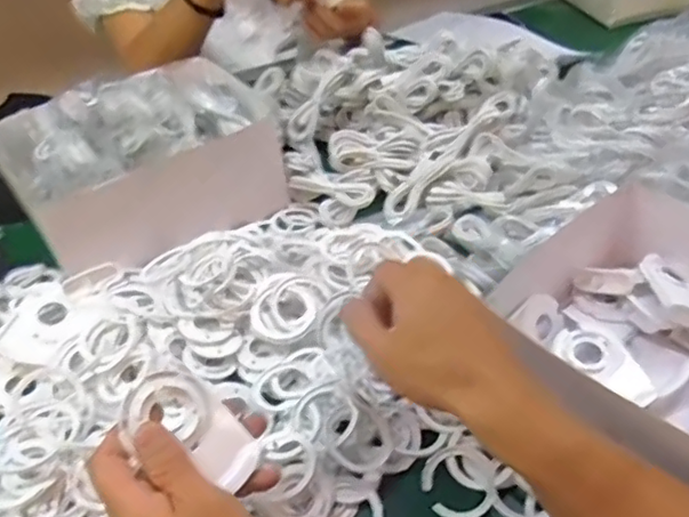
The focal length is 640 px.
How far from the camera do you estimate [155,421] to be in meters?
0.374

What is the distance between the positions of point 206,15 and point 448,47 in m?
0.315

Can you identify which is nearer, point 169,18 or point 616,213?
point 616,213

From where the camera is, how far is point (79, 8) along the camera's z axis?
947mm

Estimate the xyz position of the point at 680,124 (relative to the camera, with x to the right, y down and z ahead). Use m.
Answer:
(0.334, -0.132, 0.629)

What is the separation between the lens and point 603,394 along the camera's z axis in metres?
0.390

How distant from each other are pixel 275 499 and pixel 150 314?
193 mm

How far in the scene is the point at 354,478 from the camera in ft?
1.454

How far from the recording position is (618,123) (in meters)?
0.633

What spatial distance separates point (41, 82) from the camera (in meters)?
1.606

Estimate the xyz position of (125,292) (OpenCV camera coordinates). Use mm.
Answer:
(-188, 30, 554)

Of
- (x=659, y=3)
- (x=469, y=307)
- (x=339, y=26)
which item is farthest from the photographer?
(x=659, y=3)

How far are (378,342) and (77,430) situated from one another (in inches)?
9.86

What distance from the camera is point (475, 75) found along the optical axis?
0.718 m

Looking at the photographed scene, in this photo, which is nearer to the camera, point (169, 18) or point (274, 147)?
point (274, 147)

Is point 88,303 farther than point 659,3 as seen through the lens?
No

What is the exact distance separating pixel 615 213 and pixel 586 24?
0.629m

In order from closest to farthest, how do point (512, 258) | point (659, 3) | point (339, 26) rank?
1. point (512, 258)
2. point (339, 26)
3. point (659, 3)

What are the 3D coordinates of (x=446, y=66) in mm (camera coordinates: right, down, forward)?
(115, -216, 728)

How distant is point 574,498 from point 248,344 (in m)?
0.296

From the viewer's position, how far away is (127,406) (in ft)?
1.215

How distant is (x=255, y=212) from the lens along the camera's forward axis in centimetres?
70.1

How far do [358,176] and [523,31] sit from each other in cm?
45.5
